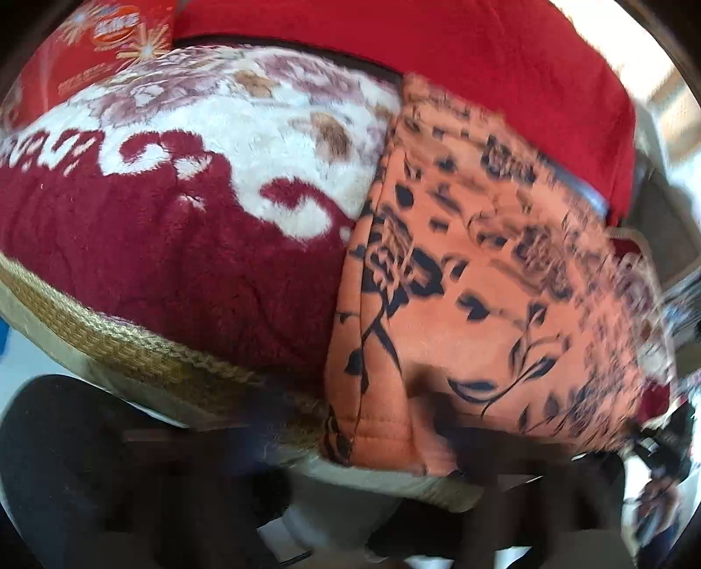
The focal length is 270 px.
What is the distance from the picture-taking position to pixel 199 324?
0.100 metres

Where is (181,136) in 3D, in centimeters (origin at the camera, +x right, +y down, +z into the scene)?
(-11.0, -10.7, 12.8)

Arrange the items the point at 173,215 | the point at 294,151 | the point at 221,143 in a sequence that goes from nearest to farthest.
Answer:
the point at 173,215 < the point at 221,143 < the point at 294,151

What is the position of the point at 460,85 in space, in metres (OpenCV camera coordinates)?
(0.219, -0.417, 0.370)

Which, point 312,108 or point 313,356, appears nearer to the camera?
point 313,356

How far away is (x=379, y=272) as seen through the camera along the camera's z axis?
12.5 centimetres

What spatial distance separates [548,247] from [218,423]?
27.4cm

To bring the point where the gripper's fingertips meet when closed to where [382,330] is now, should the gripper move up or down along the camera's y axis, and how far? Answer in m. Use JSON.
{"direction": "up", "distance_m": 0.022}

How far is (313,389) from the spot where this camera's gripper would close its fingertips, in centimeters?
2.4

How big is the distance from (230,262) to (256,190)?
5.1cm

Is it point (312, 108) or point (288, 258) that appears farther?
point (312, 108)

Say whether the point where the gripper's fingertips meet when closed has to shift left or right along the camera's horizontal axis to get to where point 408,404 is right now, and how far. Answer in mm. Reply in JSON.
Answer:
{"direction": "right", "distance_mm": 23}

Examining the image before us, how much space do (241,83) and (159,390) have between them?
0.817 feet

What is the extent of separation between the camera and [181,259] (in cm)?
10.5

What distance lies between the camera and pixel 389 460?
83 millimetres

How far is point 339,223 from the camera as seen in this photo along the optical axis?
154 millimetres

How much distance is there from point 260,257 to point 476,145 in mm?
242

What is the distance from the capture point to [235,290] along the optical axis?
111 mm

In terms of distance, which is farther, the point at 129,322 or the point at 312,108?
the point at 312,108

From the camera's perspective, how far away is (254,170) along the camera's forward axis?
0.475 feet

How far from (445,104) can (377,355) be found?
1.114ft

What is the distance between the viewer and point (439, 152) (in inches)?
8.11

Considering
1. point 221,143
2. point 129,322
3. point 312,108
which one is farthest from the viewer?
point 312,108

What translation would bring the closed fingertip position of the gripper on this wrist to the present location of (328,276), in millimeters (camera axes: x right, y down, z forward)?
(-10, -46, 5)

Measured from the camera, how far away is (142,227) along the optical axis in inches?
3.96

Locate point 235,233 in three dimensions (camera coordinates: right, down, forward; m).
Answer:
(-0.056, -0.032, 0.122)

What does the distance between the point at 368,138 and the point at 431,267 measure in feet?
0.485
